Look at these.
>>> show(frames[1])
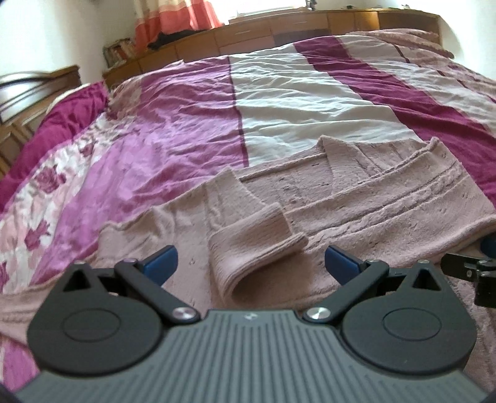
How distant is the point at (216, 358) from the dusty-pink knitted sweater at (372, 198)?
0.230 meters
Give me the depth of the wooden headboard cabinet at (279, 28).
1.791 meters
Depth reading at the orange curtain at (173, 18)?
1.713 meters
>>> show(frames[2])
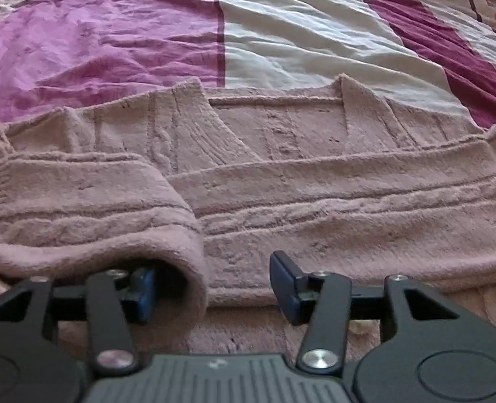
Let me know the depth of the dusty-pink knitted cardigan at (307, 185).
0.232 meters
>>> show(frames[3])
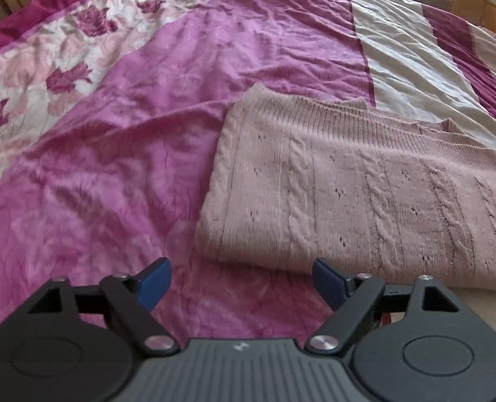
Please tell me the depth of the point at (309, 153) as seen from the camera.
0.267 meters
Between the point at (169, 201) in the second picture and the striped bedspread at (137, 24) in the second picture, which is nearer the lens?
the point at (169, 201) in the second picture
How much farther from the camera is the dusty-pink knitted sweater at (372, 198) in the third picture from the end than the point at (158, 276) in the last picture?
0.106 meters
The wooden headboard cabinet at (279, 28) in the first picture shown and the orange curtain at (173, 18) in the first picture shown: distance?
1.043 meters
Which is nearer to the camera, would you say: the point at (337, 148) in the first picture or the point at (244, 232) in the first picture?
the point at (244, 232) in the first picture
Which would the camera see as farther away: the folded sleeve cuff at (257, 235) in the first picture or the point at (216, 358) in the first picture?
the folded sleeve cuff at (257, 235) in the first picture
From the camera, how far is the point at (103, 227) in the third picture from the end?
0.250 meters
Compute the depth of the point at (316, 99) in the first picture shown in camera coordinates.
0.491 meters
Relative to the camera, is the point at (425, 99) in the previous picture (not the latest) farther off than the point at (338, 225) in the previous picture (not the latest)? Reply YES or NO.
YES
